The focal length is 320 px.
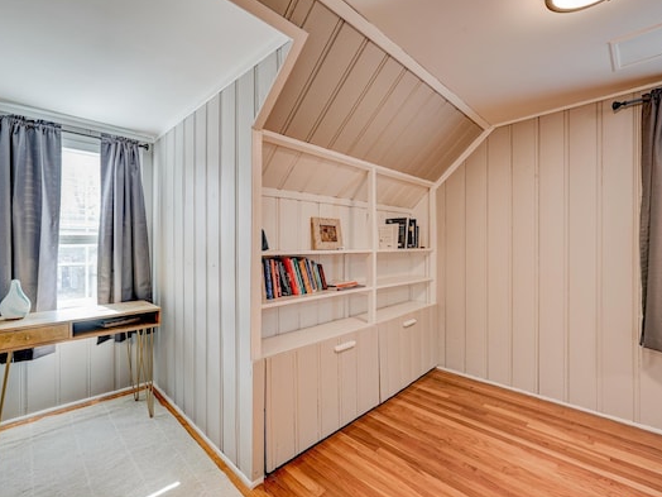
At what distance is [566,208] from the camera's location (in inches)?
101

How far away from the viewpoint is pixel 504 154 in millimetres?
2841

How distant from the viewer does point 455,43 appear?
176cm

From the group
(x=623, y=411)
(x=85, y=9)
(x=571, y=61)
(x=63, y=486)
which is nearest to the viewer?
(x=85, y=9)

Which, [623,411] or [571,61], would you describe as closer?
[571,61]

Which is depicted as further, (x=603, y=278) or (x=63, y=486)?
(x=603, y=278)

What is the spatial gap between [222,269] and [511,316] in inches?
95.7

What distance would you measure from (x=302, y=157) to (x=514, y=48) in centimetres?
131

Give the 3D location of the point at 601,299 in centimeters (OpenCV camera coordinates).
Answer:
(197, 37, 244)

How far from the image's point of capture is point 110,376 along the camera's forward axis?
256 cm

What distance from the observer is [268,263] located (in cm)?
195

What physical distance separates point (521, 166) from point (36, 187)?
3678mm

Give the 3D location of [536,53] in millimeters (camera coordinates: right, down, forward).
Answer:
(1140, -1085, 1873)

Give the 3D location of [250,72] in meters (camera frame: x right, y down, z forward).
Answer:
(-0.43, -0.92, 1.69)

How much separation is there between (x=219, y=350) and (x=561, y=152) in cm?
288

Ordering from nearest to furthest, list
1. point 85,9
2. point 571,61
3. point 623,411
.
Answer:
point 85,9 < point 571,61 < point 623,411

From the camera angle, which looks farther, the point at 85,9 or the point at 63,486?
the point at 63,486

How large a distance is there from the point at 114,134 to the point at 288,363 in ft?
7.53

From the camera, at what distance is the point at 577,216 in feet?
8.29

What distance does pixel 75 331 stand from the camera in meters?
1.95

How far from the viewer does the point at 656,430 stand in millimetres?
2219

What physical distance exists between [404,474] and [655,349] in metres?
1.86

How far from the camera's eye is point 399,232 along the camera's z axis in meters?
2.93
